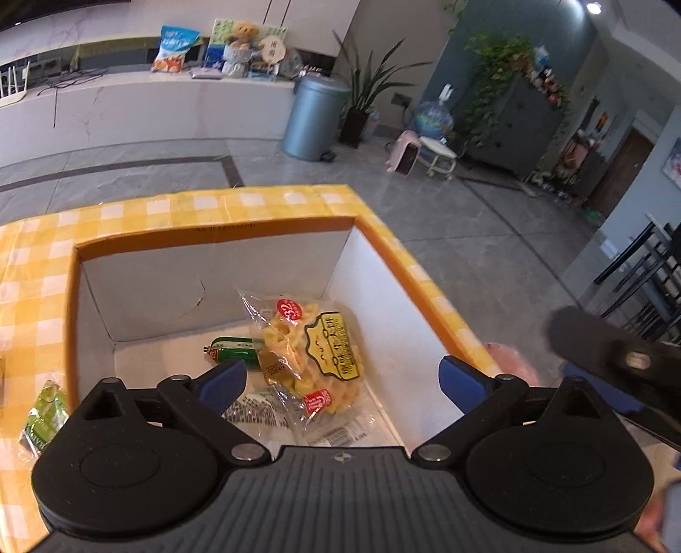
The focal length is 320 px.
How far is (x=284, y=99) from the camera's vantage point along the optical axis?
1349 mm

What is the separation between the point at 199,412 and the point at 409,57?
88.26 inches

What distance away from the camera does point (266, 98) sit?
4.270 ft

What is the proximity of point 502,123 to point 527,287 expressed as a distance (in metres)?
1.489

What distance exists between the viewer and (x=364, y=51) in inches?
60.33

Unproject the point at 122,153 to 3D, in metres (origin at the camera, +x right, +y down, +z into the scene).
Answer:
(-0.952, -0.562, 1.052)

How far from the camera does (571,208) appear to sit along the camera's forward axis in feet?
10.667

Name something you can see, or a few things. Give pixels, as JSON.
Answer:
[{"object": "yellow checked tablecloth", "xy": [38, 272]}, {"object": "green snack packet", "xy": [44, 414]}, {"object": "white packet", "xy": [260, 410]}, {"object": "green sausage snack", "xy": [231, 346]}]

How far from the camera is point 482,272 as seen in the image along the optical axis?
50.58 inches

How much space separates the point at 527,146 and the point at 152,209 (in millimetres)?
3066

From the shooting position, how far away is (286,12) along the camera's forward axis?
1.169 meters

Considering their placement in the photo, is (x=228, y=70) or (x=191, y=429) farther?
(x=228, y=70)

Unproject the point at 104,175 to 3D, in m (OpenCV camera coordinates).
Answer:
(-0.927, -0.421, 0.932)

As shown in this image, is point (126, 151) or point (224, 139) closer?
point (126, 151)

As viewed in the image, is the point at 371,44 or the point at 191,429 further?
the point at 371,44

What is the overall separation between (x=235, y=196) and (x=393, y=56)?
6.110 ft

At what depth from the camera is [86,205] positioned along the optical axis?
31.62 inches

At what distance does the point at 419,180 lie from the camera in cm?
174.0
